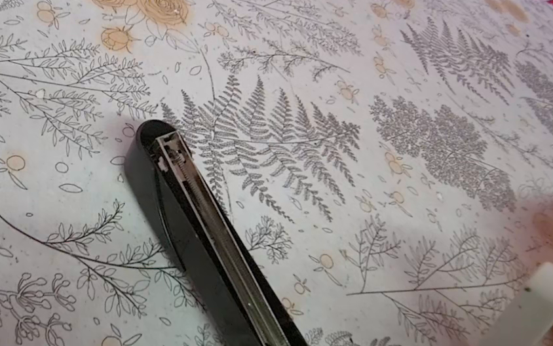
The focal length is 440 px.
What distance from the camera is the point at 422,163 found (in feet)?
1.239

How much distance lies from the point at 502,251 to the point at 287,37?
20.3 cm

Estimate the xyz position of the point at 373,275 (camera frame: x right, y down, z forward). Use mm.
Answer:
(49, 55, 293)

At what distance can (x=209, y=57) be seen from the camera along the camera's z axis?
29.9cm

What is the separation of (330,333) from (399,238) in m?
0.092

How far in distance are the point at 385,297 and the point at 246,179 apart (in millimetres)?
100

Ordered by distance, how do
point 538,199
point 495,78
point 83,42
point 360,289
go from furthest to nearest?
point 495,78 > point 538,199 > point 360,289 > point 83,42

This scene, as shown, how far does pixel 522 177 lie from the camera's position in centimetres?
44.8

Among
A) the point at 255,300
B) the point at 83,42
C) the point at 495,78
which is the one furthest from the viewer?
the point at 495,78

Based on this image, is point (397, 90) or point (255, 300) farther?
point (397, 90)

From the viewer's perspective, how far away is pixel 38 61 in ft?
0.706

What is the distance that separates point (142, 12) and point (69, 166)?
12.8cm

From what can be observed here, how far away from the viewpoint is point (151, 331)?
19.3 cm

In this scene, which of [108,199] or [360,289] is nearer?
[108,199]

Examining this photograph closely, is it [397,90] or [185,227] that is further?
[397,90]

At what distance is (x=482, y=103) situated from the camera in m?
0.479

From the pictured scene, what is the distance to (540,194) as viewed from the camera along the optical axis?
0.448 metres

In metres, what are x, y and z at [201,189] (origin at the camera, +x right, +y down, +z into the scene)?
(-0.036, 0.008, 0.208)

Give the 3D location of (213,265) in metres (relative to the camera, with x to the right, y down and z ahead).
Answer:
(-0.029, 0.038, 0.198)

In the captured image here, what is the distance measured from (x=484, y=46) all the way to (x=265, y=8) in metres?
0.280

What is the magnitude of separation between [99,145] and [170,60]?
8.4cm

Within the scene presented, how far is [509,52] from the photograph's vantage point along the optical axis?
1.886ft

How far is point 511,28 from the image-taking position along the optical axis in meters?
0.616
